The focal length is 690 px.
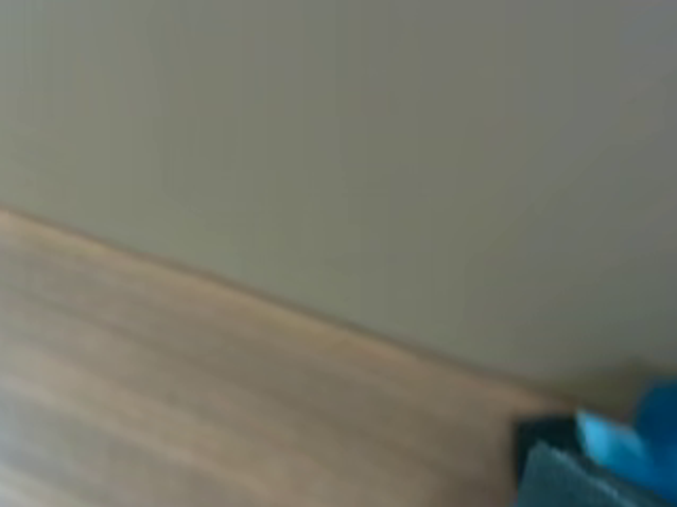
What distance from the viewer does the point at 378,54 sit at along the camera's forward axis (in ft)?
1.423

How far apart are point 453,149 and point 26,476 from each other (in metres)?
0.348

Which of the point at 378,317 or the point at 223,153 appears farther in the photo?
the point at 378,317

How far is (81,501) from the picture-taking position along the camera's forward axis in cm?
41.8

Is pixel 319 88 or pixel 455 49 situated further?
pixel 319 88

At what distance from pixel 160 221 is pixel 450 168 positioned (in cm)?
24.5

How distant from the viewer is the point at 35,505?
0.407m

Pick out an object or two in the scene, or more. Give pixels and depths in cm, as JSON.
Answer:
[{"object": "wall", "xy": [234, 37], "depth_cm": 44.8}]

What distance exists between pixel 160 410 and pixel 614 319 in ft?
1.062

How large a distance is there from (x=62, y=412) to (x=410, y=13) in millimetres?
348

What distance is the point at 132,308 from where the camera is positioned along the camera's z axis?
553 millimetres

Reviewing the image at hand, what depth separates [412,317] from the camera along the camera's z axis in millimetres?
568

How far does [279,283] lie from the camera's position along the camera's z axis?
1.911 ft

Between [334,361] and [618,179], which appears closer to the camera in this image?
[618,179]

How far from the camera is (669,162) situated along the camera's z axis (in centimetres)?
43.8

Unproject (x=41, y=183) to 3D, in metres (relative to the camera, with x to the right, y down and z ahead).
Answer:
(-0.264, -0.062, 0.578)

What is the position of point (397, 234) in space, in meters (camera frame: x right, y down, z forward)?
(0.041, -0.014, 0.521)

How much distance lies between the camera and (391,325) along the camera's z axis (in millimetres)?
579
